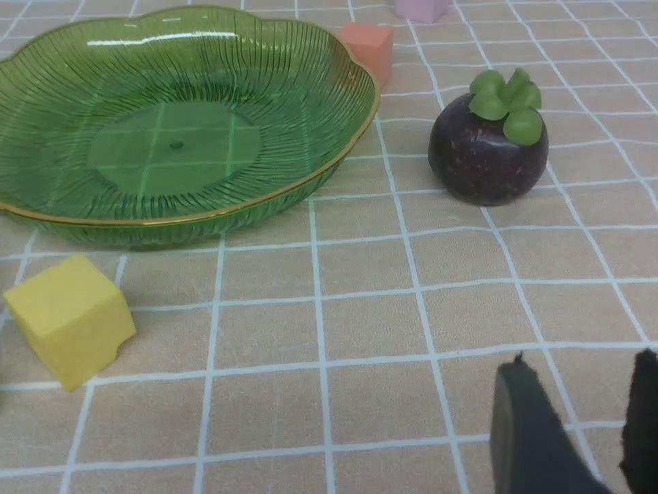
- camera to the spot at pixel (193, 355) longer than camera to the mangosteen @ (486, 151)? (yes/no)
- No
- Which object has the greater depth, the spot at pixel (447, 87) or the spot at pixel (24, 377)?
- The spot at pixel (447, 87)
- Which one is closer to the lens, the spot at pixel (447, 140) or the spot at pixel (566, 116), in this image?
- The spot at pixel (447, 140)
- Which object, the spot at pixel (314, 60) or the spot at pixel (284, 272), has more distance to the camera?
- The spot at pixel (314, 60)
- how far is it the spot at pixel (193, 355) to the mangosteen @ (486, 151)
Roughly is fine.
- 174 mm
